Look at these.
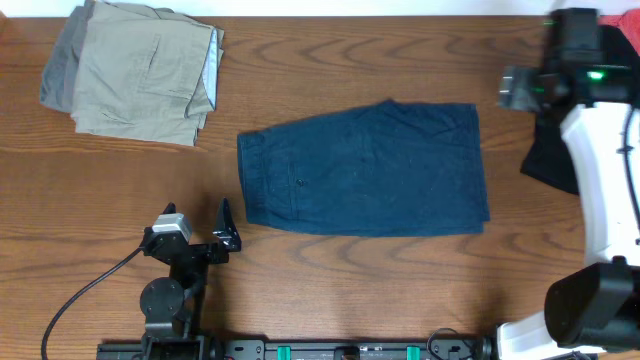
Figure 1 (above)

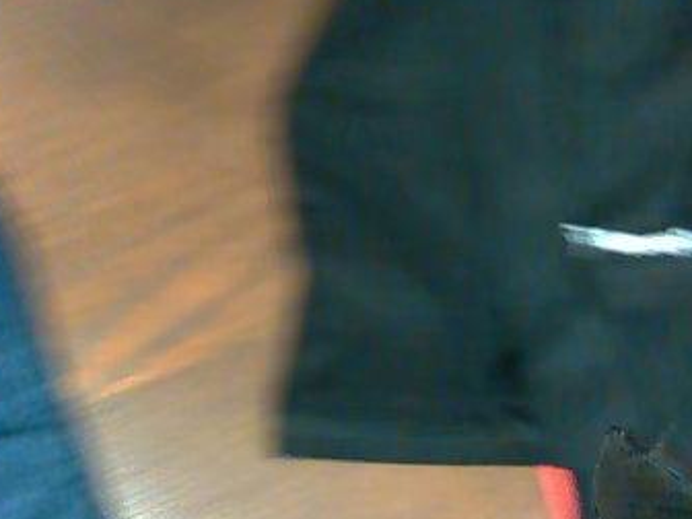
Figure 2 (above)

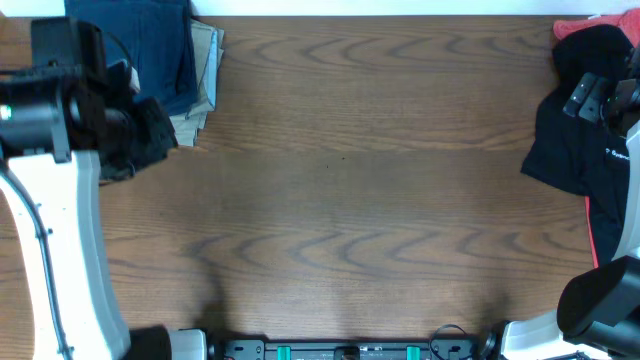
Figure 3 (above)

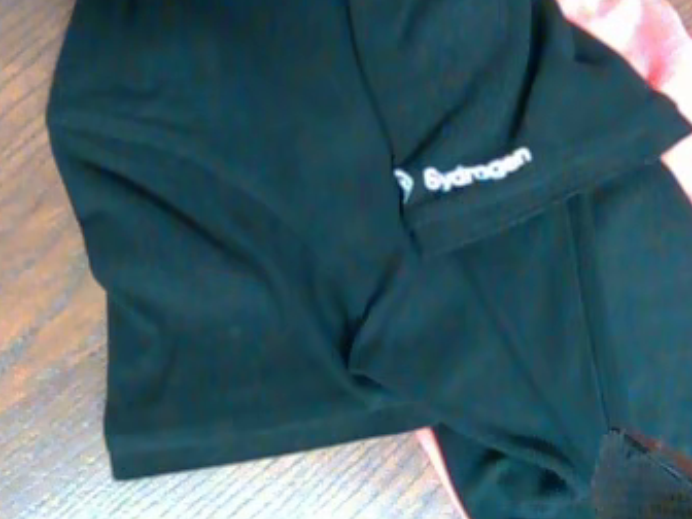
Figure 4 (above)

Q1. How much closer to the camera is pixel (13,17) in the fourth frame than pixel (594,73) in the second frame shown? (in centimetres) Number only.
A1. 6.2

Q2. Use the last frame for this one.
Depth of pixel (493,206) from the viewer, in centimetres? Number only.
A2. 31.4

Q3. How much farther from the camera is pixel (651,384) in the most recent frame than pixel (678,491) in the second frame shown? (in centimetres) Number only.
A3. 25.6

